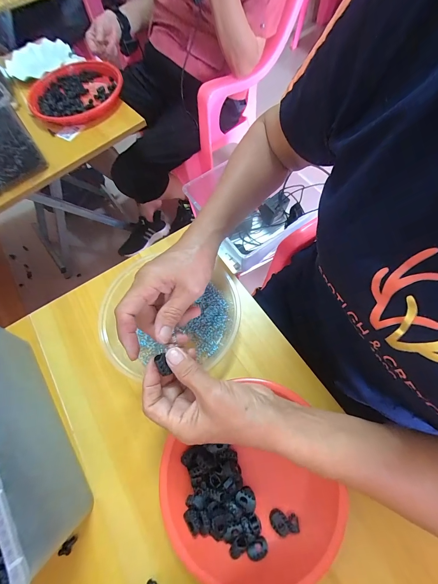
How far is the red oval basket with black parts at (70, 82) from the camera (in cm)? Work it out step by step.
Edge pixels: (27, 103), (122, 85)
True size ≈ 25.3 cm
Apparent size = √((122 − 27)² + (103 − 85)²) = 97 px
Focal length ≈ 250 px
Depth = focal length × true size / apparent size = 250 × 25.3 / 97 = 65.2 cm
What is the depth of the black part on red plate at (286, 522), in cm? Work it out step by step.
Edge pixels: (269, 522), (299, 522)
True size ≈ 3.2 cm
Apparent size = 299 − 269 = 30 px
Depth = focal length × true size / apparent size = 250 × 3.2 / 30 = 26.7 cm
